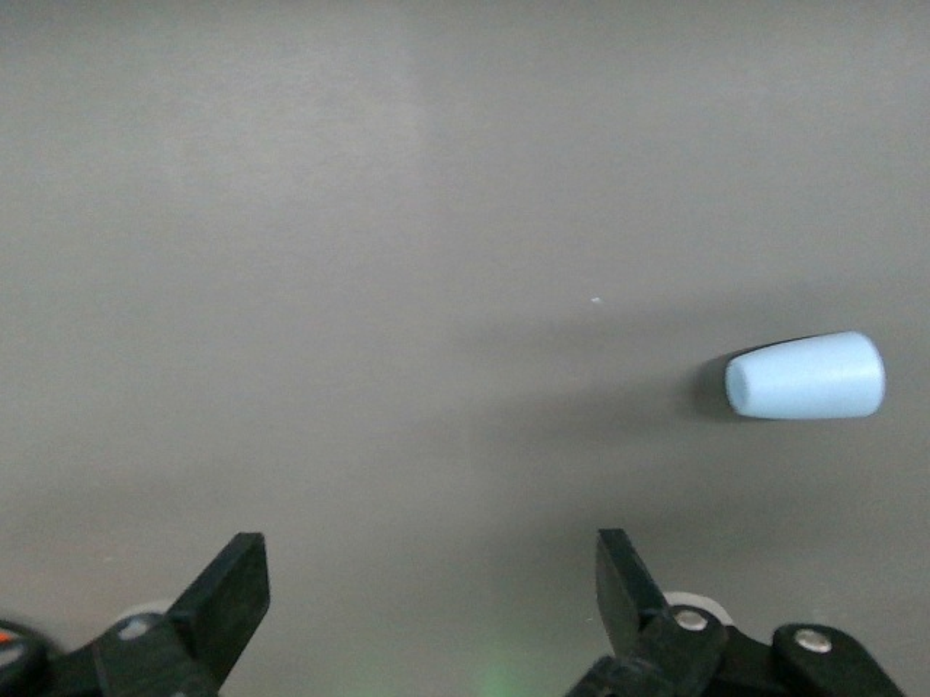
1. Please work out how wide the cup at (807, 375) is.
approximately 7.5cm
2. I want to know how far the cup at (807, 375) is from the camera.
approximately 48.2cm
